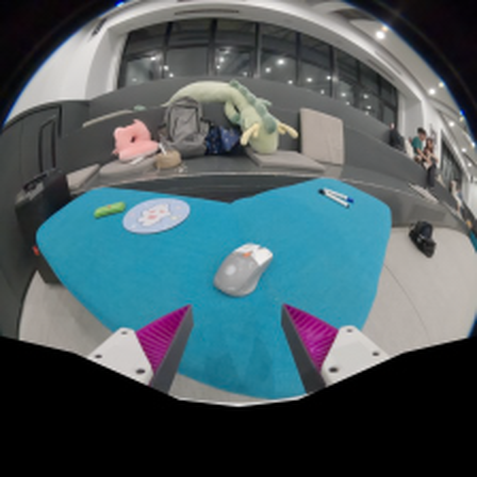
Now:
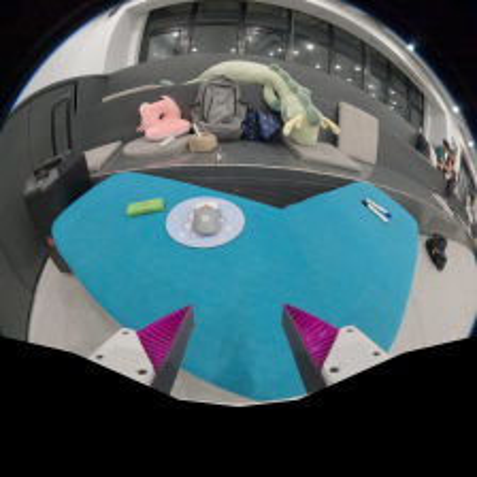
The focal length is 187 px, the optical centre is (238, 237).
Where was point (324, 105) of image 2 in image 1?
[285, 114]
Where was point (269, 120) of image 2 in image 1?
[230, 134]
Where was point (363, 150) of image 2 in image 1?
[328, 152]
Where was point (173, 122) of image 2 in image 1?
[143, 143]
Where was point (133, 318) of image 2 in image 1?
[84, 288]
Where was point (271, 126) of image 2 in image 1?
[231, 139]
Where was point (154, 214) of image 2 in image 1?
[116, 214]
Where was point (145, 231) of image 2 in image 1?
[107, 226]
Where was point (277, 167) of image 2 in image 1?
[234, 173]
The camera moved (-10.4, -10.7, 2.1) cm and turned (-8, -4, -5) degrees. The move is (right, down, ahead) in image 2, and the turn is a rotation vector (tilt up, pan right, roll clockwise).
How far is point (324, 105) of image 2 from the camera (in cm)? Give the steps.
Same point in image 1: (285, 114)
Lens distortion: too large to triangulate
Depth ≈ 102.1 cm
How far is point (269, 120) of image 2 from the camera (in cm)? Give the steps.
Same point in image 1: (230, 134)
Lens distortion: too large to triangulate
Depth ≈ 96.5 cm
